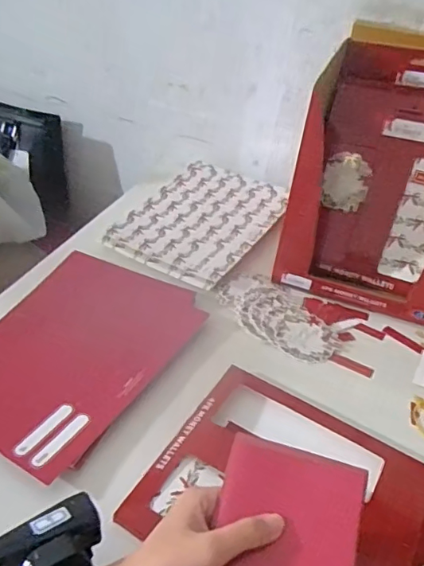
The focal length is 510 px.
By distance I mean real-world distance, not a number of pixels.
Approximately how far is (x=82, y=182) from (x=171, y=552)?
0.788 metres

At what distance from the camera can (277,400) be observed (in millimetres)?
509

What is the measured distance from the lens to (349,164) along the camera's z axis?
26.26 inches

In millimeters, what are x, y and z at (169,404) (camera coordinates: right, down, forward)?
(-43, 118, 492)

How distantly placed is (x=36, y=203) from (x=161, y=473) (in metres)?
0.656

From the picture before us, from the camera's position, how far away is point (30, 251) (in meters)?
0.865

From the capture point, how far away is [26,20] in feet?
2.970

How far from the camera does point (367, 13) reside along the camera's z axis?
0.705m

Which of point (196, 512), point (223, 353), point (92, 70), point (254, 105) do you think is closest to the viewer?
point (196, 512)

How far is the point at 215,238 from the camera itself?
0.700m

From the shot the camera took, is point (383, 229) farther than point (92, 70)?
No

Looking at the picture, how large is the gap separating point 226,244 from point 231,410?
0.267m

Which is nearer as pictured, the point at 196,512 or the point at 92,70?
the point at 196,512

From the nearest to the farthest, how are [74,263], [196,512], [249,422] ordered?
[196,512] < [249,422] < [74,263]

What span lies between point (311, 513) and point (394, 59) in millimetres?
591

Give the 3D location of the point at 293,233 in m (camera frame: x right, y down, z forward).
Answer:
(0.093, -0.056, 0.607)

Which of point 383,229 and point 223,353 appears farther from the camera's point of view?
point 383,229

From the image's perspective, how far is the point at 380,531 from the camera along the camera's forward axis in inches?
15.36

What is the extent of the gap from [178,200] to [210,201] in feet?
0.157

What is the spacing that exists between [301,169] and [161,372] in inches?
10.49

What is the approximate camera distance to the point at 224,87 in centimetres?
83.3

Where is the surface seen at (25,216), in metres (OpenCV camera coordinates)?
(-0.338, -0.119, 0.911)

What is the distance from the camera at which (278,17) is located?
0.749 meters
